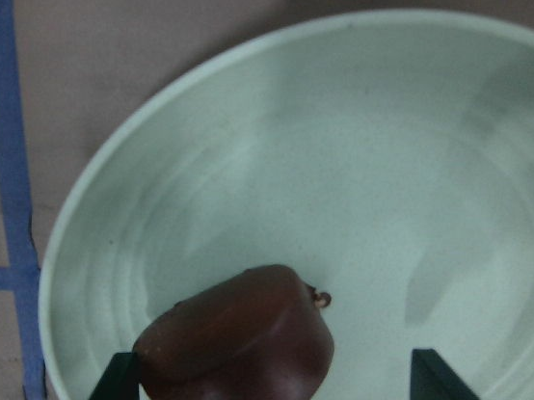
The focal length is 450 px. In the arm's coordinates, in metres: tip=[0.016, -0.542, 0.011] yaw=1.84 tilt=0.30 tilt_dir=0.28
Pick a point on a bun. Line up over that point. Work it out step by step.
Bun: at (239, 345)
Going straight down, the gripper lands at: (269, 342)
Offset right in the image: about -0.011 m
Offset up in the image: about 0.028 m
Image right, in the arm's axes = (cos(yaw), sin(yaw)) = (cos(1.84), sin(1.84)) = (-0.266, 0.964)
Image up, in the arm's axes = (-sin(yaw), cos(yaw)) = (-0.964, -0.266)
Move = offset right * image right + offset up * image up = -0.011 * (-0.266, 0.964) + 0.028 * (-0.964, -0.266) = (-0.024, -0.018) m
Goal = tip + move = (0.016, -0.542) + (-0.024, -0.018) = (-0.008, -0.560) m
Distance to move = sqrt((-0.024)^2 + (-0.018)^2) = 0.030 m
Lined up to begin with (within 0.02 m)? 0.030 >= 0.02, so no
